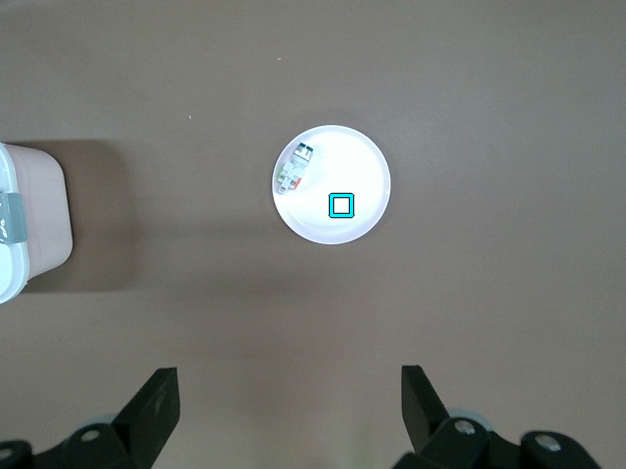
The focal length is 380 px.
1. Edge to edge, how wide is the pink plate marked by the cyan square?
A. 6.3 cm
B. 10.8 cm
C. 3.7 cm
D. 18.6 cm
D. 18.6 cm
